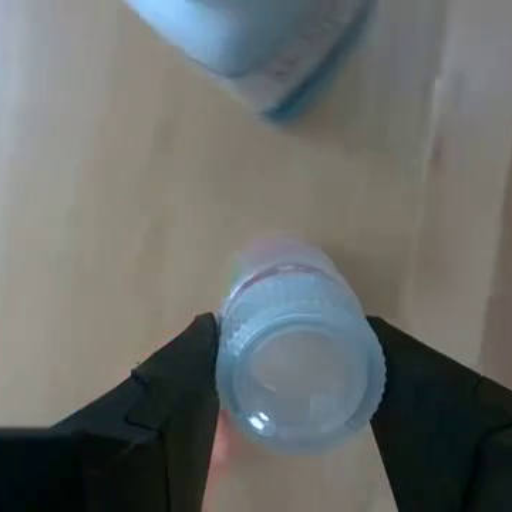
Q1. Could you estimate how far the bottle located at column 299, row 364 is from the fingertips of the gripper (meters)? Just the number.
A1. 0.026

